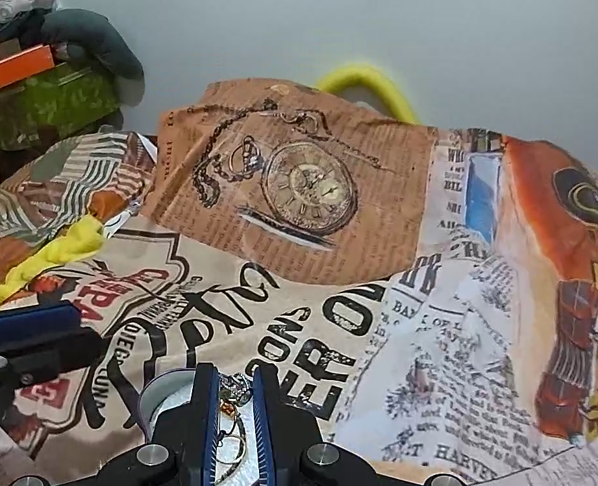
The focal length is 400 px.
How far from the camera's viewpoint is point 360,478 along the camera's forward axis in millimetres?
70

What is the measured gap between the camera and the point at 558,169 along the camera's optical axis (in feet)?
1.725

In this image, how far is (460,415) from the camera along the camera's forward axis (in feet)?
0.753

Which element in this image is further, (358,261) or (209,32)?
(209,32)

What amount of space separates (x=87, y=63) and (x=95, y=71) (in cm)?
6.6

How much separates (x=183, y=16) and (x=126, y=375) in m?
1.420

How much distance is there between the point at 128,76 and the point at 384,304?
1.567 meters

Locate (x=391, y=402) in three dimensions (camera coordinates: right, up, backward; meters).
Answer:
(0.065, -0.105, -0.251)

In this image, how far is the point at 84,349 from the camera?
0.472 ft

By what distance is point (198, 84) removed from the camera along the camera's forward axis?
144.2 centimetres

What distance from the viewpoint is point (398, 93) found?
121.3cm

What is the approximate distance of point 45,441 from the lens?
222 mm

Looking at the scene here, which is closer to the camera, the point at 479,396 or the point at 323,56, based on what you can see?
the point at 479,396

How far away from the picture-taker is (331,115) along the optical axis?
602 millimetres

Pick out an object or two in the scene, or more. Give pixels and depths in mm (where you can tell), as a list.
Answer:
- small silver charm (234, 387)
- box (163, 394): 230 mm

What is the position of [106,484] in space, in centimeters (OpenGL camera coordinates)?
(-3.5, -4.6, -5.9)

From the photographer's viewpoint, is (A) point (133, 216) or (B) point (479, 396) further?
(A) point (133, 216)

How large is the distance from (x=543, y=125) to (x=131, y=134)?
122.1cm
